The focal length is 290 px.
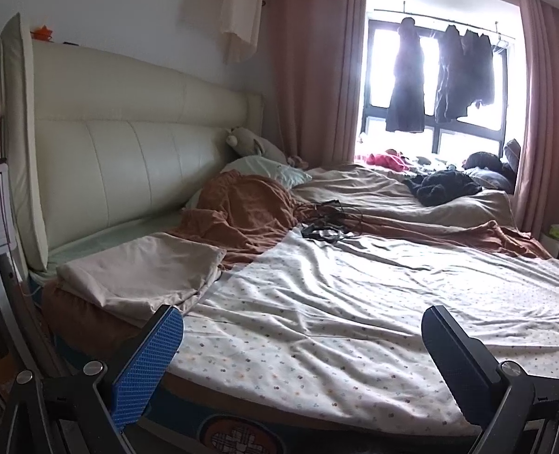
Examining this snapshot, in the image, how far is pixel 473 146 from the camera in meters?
2.361

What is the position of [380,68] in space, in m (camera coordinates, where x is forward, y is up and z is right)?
(2.500, 1.643, 1.023)

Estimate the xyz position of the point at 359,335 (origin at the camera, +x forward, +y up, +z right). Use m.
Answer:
(0.502, -0.206, 0.149)

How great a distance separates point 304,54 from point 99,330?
2025 mm

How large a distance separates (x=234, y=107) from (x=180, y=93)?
596mm

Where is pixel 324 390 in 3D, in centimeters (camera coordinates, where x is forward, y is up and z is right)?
(36.9, -24.1, 6.3)

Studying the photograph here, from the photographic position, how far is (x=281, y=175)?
1.411m

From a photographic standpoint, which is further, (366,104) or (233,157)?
(366,104)

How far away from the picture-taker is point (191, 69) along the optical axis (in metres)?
1.411

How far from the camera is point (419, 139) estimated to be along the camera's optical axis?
2.569 meters

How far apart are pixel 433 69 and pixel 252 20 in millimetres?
1839

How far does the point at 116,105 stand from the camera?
86.0 centimetres

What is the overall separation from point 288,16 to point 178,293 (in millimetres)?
2056

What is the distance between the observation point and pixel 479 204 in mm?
1281

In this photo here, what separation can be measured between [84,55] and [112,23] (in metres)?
0.273

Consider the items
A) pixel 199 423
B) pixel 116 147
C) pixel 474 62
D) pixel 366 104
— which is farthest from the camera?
pixel 366 104

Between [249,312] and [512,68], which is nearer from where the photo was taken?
[249,312]

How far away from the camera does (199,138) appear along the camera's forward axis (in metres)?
1.384

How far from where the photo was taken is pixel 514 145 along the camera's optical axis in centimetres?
157.9

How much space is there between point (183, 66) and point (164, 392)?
152.5 centimetres

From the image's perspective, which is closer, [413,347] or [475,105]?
[413,347]

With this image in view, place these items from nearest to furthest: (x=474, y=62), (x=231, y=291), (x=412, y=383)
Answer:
(x=412, y=383), (x=231, y=291), (x=474, y=62)

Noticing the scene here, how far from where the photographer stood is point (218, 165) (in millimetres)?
1540
